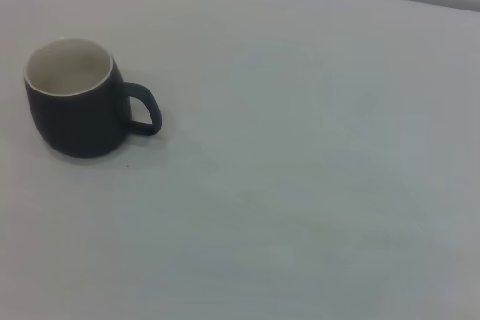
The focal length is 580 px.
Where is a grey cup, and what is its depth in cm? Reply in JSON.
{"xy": [76, 110], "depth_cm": 52.9}
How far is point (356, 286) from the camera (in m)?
0.519
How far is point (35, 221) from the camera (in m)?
0.552
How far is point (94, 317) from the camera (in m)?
0.500
